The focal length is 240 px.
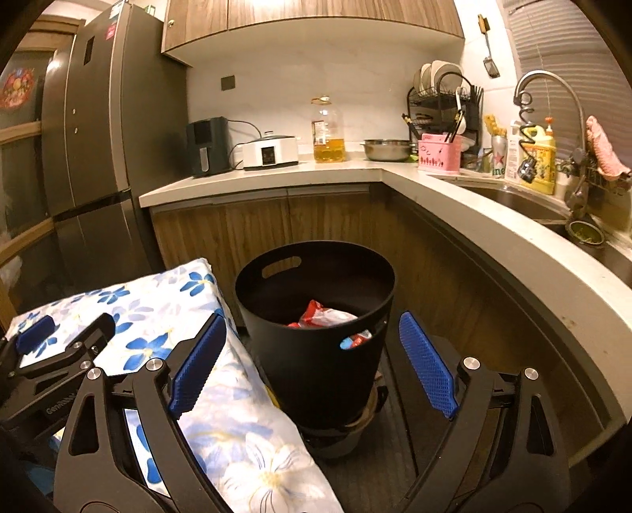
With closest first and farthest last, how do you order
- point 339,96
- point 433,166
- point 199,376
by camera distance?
point 199,376, point 433,166, point 339,96

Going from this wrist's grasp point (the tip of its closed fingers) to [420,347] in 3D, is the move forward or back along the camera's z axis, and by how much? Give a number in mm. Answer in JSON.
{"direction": "back", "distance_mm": 38}

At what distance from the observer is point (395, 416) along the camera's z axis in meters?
0.696

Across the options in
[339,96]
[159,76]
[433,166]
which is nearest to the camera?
[433,166]

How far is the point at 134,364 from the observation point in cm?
24.5

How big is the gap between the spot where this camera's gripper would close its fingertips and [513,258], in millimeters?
244

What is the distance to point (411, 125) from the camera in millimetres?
746

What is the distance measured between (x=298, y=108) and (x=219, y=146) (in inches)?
19.03

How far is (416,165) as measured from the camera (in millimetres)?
935

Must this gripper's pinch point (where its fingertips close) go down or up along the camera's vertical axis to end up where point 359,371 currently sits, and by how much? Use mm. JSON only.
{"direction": "down", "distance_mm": 127}

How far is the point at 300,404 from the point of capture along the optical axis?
0.320m

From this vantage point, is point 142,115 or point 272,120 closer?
point 142,115

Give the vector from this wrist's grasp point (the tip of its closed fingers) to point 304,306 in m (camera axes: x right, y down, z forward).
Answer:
(-0.017, 0.070, 0.328)

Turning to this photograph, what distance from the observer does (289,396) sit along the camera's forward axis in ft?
1.046

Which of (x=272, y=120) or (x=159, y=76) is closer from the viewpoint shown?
(x=159, y=76)

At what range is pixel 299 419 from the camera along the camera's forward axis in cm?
36.5

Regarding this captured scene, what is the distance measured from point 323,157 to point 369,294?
871mm

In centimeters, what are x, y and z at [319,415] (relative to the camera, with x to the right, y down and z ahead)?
(1.1, 27.8, 33.8)

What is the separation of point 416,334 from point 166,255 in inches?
43.21

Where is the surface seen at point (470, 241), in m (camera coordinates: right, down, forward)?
(0.257, -0.016, 0.333)

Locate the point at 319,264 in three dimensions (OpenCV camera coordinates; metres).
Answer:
(0.012, 0.024, 0.443)

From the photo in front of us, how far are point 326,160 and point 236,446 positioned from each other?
1.127 m

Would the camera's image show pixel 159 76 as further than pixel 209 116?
No

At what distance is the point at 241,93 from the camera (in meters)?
1.122

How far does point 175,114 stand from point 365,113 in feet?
3.507

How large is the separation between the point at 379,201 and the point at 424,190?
400 millimetres

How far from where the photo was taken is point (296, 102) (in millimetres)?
1158
